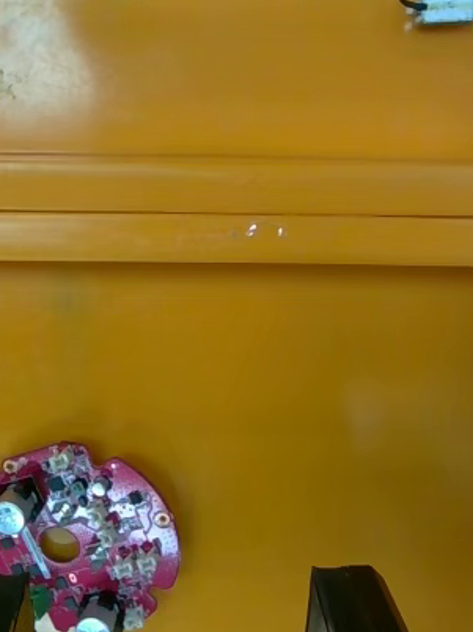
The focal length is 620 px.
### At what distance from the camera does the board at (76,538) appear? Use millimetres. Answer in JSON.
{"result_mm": 266}

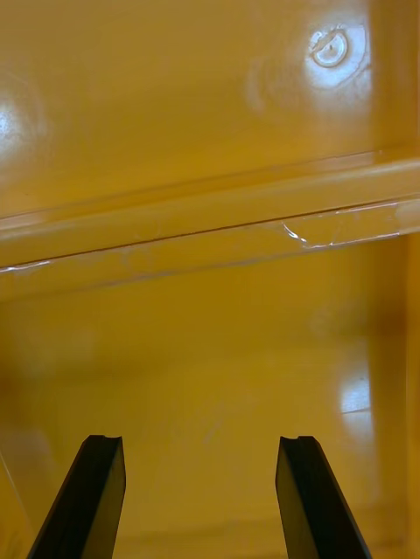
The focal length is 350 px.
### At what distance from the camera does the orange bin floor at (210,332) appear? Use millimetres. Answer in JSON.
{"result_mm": 228}

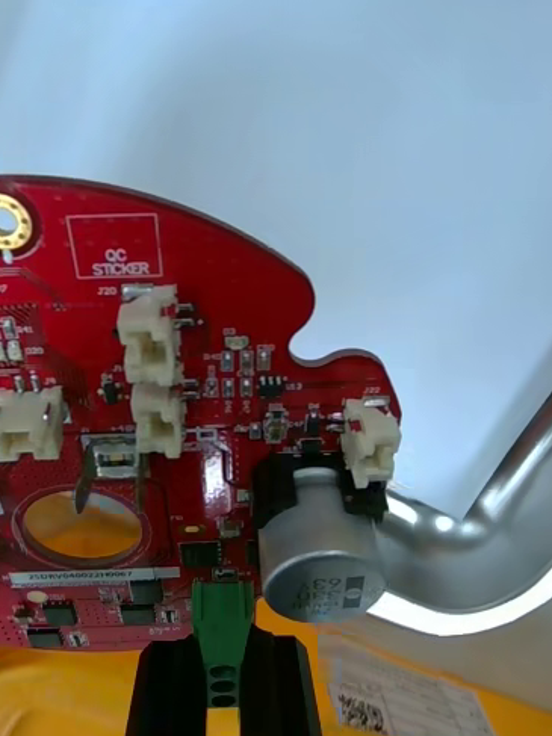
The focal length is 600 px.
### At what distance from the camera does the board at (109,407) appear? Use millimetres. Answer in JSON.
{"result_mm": 90}

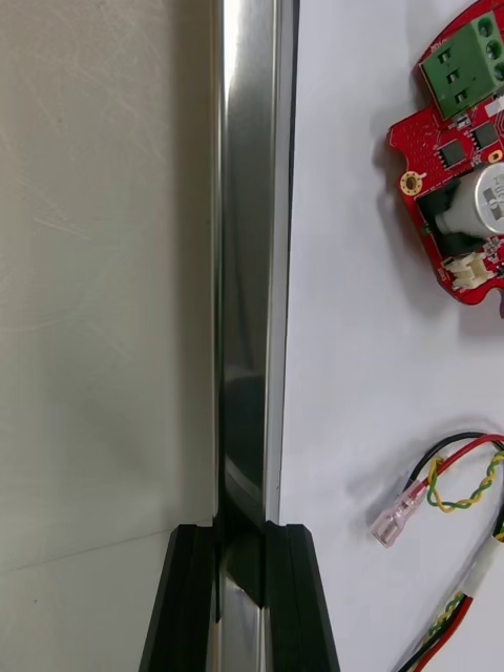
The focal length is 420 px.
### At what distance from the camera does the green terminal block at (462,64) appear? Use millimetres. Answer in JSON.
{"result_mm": 105}

